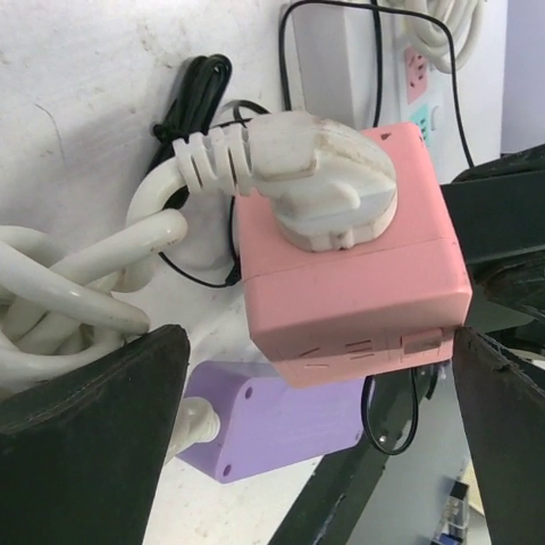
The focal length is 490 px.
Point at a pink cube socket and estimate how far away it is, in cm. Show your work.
Pixel: (355, 311)
Edge pixels: (243, 278), (455, 235)
Size in the image = √((455 − 243)² + (278 − 235)²) = 216 px
Physical size ≈ 5.8 cm
Distance from the camera = focal length × physical size / size in the image = 490 × 5.8 / 216 = 13.2 cm
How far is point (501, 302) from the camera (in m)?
0.160
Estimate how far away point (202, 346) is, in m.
0.236
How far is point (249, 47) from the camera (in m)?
0.221
